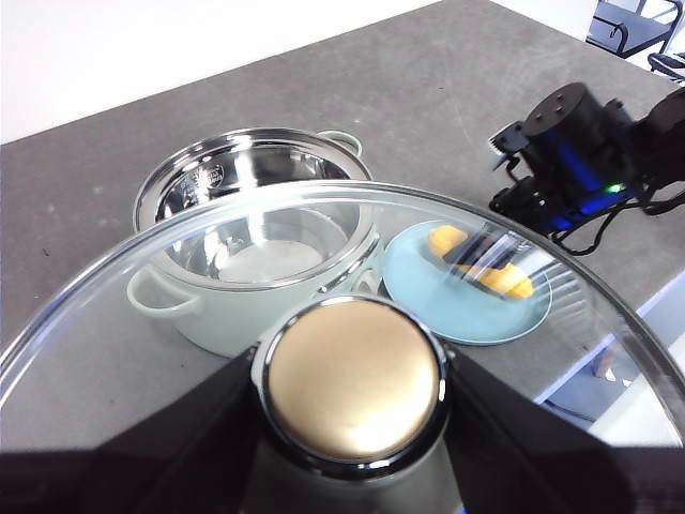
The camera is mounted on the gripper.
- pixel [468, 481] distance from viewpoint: 4.0 in
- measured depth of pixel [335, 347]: 4.0 in
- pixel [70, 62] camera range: 29.8 in
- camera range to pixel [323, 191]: 8.2 in
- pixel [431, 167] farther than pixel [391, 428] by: 25.1 in
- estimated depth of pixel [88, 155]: 29.4 in
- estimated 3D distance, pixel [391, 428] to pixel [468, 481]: 1.0 in
